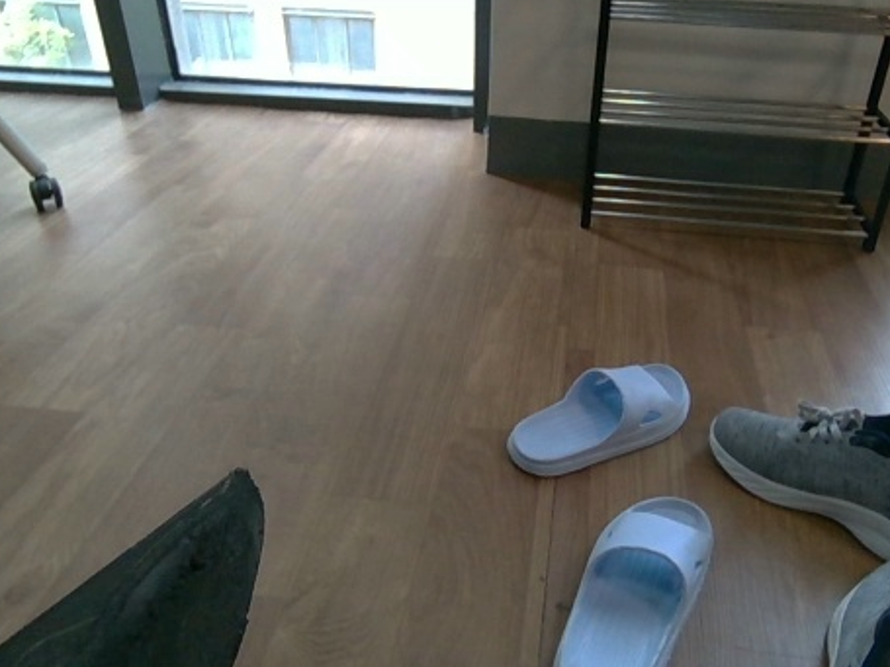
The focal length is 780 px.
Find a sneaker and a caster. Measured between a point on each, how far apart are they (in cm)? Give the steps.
Sneaker: pixel (844, 464), depth: about 73.1 cm
Caster: pixel (44, 186), depth: about 138.3 cm
Offset across the image: about 120.3 cm
Depth offset = 138.3 - 73.1 = 65.2 cm
Straight-line distance = sqrt(offset across the image^2 + depth offset^2) = sqrt(120.3^2 + 65.2^2) = 136.8 cm
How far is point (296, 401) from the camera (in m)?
0.894
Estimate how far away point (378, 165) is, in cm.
153.8
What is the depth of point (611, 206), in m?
1.367
